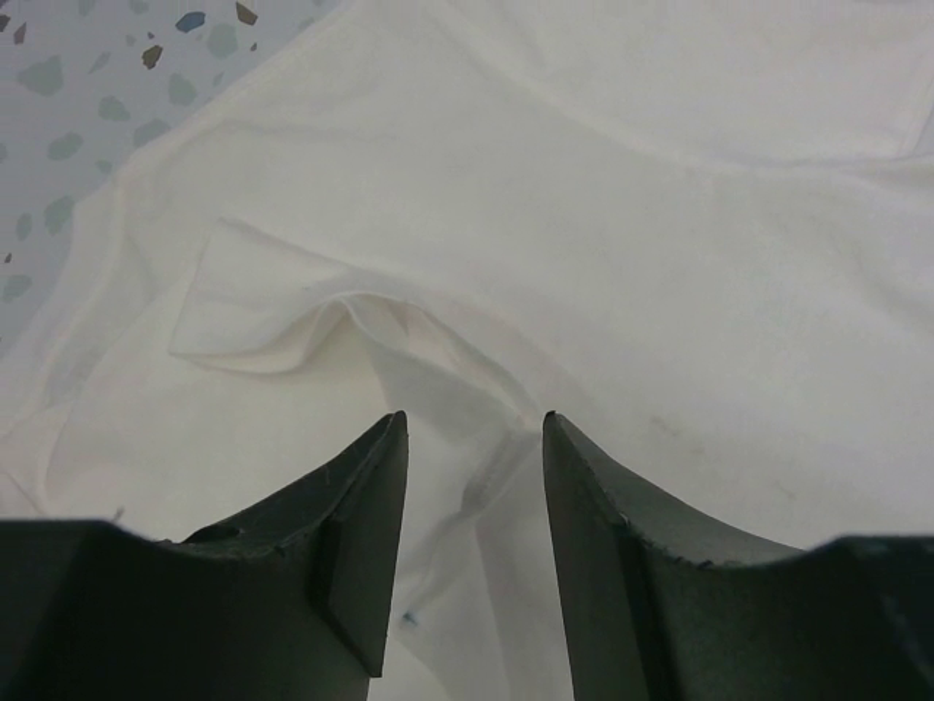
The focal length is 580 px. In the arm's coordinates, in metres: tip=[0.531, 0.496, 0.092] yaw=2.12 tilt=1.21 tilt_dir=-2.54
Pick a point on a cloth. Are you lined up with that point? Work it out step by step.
Cloth: pixel (400, 222)
Spot straight below the gripper: (496, 462)
Error right in the picture ≈ -0.039 m
Error up in the picture ≈ 0.100 m
Picture right, in the arm's axes = (cos(yaw), sin(yaw)) = (cos(2.12), sin(2.12)) = (-0.522, 0.853)
Picture up, in the arm's axes = (-sin(yaw), cos(yaw)) = (-0.853, -0.522)
Move = error right · picture right + error up · picture up = -0.039 · (-0.522, 0.853) + 0.100 · (-0.853, -0.522) = (-0.065, -0.085) m
Goal = tip + move = (0.531, 0.496) + (-0.065, -0.085) = (0.466, 0.411) m
Distance to move = √((-0.065)² + (-0.085)²) = 0.107 m
Lined up (within 0.02 m)? 0.107 ≥ 0.02, so no
